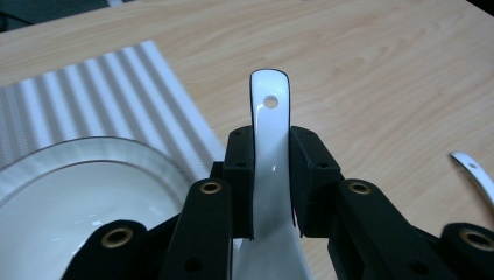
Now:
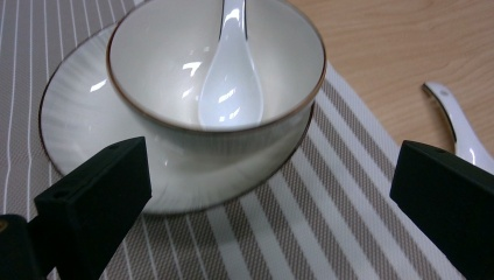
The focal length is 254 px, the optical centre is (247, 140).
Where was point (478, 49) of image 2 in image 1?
[375, 126]
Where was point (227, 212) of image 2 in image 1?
out of view
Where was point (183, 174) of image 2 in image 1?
out of view
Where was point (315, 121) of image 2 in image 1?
hidden
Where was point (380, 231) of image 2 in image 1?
out of view
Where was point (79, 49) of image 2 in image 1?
out of view
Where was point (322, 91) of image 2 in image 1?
hidden
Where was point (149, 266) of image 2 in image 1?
out of view
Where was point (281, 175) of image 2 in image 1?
out of view
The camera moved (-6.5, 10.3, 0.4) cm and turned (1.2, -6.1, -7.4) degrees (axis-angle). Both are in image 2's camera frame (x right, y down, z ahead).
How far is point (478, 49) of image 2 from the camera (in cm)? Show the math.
Match in image 1: (375, 126)
Lens distortion: small
Without the rotation = (375, 126) rotated by (-1.2, 6.1, 7.4) degrees = (411, 150)
Parallax in y = 150 - 49 = 101 px
Pixels from centre = 150 - 140 = 10 px
Depth = (focal length * move down - pixels from centre * move ahead) / parallax = (254 * 10.3 - 10 * 0.4) / 101 = (2616.2 - 4) / 101 = 2612.2 / 101 = 25.9 cm
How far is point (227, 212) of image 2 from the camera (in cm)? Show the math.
Match in image 1: out of view, so can't triangulate
Depth: about 16.2 cm
